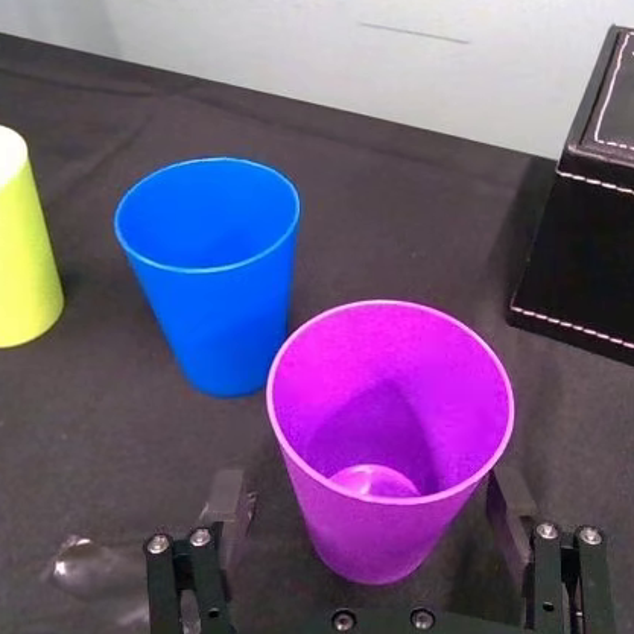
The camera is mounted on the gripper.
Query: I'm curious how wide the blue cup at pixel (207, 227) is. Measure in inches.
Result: 2.1
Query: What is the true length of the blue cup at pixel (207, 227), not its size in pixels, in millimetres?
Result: 89
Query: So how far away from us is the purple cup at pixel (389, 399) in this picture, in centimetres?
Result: 20.4
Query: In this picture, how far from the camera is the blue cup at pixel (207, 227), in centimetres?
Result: 24.6
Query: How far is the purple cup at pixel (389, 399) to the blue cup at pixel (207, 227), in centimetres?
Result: 10.3
